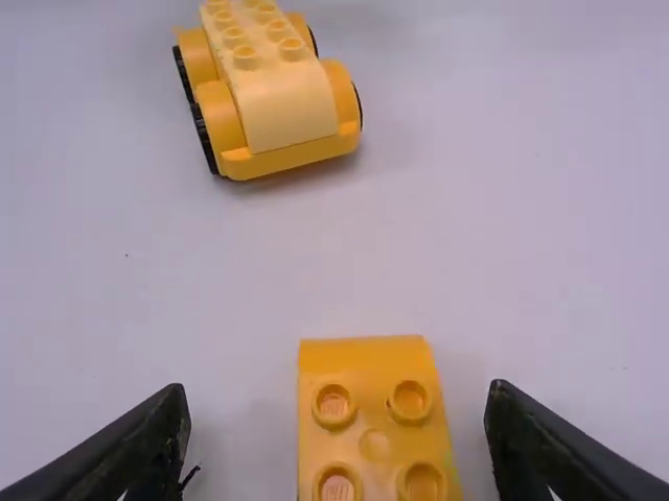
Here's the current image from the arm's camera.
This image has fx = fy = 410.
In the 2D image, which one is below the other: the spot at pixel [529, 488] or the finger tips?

The spot at pixel [529, 488]

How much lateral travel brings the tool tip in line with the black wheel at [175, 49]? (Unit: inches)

Left: 2.7 in

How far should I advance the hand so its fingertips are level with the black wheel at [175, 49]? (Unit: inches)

Around 4.7 in

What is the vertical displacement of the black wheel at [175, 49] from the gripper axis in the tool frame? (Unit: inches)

Up: 3.0 in

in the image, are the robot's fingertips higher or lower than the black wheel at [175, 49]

Lower

